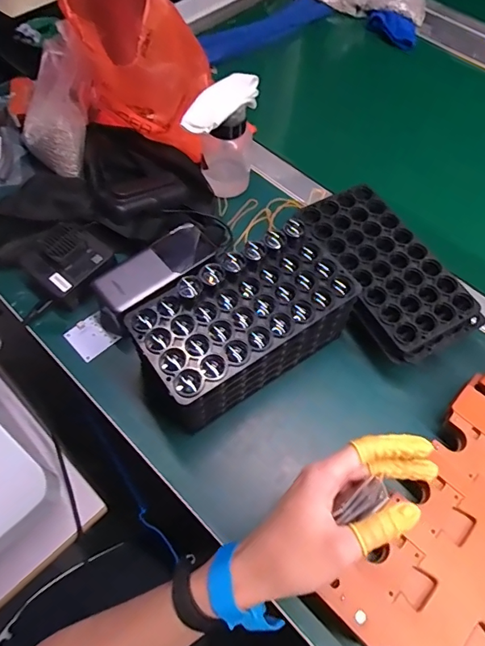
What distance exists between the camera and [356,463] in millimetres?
327

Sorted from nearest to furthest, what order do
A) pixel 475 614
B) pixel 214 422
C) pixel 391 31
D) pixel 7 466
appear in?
1. pixel 475 614
2. pixel 214 422
3. pixel 7 466
4. pixel 391 31

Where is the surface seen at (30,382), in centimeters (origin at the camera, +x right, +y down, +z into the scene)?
(-33.5, 9.5, 71.7)

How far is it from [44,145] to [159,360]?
336 millimetres

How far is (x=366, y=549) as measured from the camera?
0.297 metres

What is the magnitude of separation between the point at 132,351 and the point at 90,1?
0.455 meters

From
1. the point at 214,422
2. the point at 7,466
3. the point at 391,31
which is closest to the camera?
the point at 214,422

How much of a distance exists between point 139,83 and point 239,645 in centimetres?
67.5

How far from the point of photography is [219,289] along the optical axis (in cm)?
41.0

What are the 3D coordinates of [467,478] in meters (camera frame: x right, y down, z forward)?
(0.193, 0.134, 0.390)

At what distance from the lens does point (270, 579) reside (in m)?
0.306

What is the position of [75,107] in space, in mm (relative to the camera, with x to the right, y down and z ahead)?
(-195, -252, 530)

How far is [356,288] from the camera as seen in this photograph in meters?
0.414

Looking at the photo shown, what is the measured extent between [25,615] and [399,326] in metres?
0.555

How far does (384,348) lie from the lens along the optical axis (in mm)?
458

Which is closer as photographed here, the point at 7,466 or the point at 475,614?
the point at 475,614

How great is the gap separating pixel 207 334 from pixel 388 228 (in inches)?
9.51

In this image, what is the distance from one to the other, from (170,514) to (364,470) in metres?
0.387

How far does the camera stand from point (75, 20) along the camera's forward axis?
447mm

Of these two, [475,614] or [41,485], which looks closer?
[475,614]

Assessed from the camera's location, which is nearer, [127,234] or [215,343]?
[215,343]

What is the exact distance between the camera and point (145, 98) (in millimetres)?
495

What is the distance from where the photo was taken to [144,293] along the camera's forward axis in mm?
451
